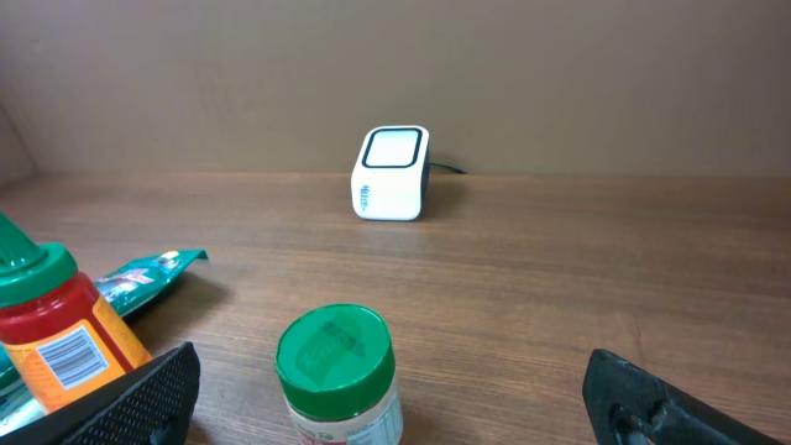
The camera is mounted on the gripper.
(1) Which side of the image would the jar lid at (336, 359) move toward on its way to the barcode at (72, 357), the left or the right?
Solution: Left.
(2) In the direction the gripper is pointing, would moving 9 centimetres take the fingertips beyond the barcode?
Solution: No.
